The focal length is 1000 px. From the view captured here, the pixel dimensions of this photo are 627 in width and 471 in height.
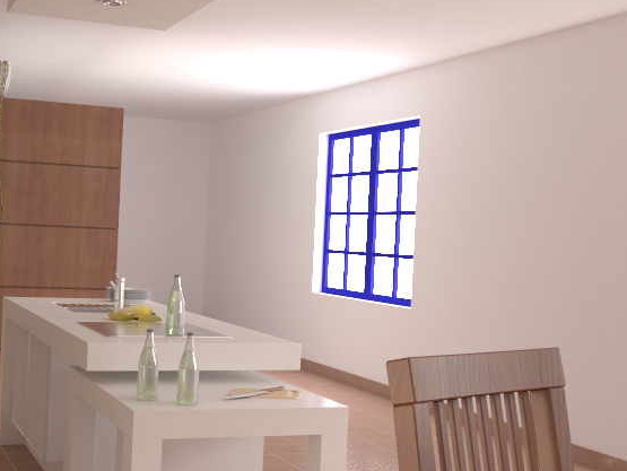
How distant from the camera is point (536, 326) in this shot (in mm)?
6185

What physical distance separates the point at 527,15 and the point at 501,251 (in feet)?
5.11

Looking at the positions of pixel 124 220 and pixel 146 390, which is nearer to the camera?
pixel 146 390

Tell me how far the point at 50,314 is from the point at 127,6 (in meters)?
1.71

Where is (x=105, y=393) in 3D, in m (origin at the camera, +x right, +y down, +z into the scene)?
(-0.71, 0.54, 3.37)

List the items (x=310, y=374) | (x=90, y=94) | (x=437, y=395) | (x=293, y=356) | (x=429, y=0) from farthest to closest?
1. (x=90, y=94)
2. (x=310, y=374)
3. (x=429, y=0)
4. (x=293, y=356)
5. (x=437, y=395)

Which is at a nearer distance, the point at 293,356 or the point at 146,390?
the point at 146,390

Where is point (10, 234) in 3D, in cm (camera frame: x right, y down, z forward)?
(-192, -1, 624)

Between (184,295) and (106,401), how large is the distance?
8.35m

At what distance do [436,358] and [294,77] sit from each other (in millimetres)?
7051

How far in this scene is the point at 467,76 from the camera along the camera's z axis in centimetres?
697

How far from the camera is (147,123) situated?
1144 cm

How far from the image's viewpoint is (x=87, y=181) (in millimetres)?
6445

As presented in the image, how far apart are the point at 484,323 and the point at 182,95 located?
13.6 feet

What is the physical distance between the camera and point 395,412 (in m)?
1.24

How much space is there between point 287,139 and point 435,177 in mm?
2721

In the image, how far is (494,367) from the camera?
1.36 m

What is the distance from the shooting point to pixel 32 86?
9210mm

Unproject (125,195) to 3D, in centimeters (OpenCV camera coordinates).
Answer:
(-215, -45, 1134)

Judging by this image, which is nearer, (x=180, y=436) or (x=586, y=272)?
(x=180, y=436)

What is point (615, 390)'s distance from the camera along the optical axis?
556 centimetres

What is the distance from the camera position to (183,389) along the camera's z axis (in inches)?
125

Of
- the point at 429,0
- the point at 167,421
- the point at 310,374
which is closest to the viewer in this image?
the point at 167,421
